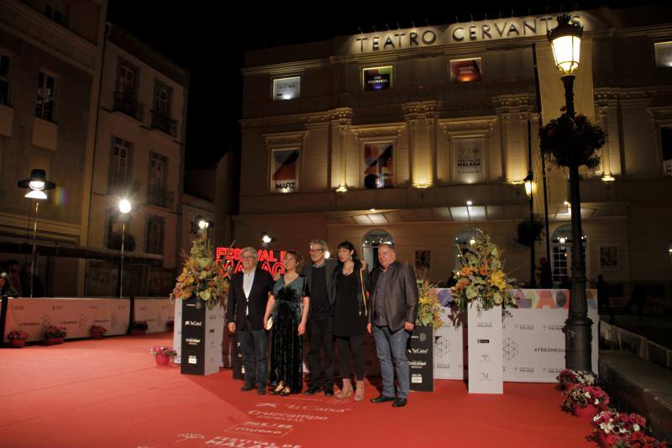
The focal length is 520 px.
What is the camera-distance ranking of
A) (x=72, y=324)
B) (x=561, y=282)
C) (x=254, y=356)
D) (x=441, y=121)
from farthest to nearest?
(x=441, y=121), (x=561, y=282), (x=72, y=324), (x=254, y=356)

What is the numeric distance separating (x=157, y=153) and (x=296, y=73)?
31.9 ft

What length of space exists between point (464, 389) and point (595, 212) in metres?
20.7

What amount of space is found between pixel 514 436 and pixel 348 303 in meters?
2.89

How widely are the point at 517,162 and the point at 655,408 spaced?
77.0 feet

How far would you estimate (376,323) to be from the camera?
295 inches

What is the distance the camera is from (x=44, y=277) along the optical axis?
68.2ft

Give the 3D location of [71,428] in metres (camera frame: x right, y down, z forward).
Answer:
(-2.95, 2.28, 5.76)

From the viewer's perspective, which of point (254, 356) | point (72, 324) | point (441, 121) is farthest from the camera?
point (441, 121)

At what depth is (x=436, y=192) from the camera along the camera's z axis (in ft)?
91.2

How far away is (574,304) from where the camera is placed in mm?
8305

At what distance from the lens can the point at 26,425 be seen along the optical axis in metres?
5.81

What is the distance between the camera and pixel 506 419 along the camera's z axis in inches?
255

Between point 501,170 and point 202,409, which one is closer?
point 202,409

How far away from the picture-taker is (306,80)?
31.3 meters

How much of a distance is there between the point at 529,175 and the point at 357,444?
1841 cm

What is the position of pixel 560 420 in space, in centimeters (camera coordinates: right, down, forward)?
(283, 247, 648)

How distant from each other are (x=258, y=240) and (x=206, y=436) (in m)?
25.7

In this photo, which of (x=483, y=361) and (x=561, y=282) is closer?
(x=483, y=361)

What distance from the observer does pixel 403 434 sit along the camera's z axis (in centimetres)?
576

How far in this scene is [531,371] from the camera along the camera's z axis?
911 cm

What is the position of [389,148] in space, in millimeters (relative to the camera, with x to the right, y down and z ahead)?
(3039, -4307, 29359)

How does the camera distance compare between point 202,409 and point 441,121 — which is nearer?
point 202,409
